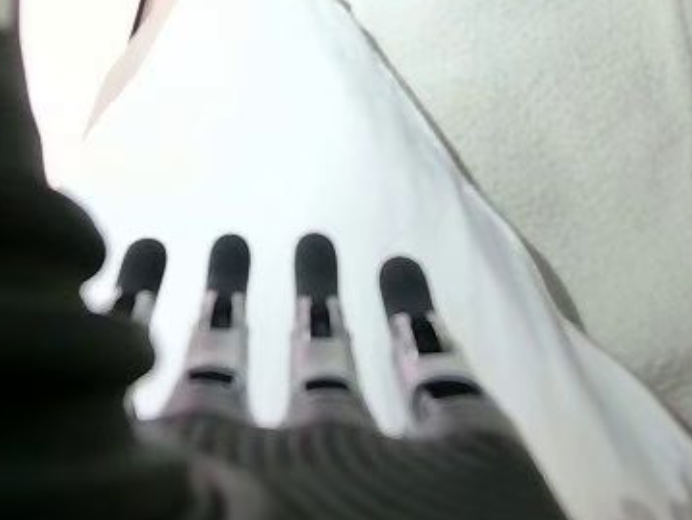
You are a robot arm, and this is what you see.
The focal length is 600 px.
Q1. whats closer to the camera pixel (623, 126) or pixel (43, 6)
A1. pixel (623, 126)

Q2. Measure how far pixel (378, 122) and pixel (615, 176) are from each other.
A2. 18.5 cm

Q3. What's the depth of pixel (612, 260) in this frame?
A3. 50.6 cm

Q4. how far away is pixel (615, 176) from the camera in this shot
A4. 52.3 cm

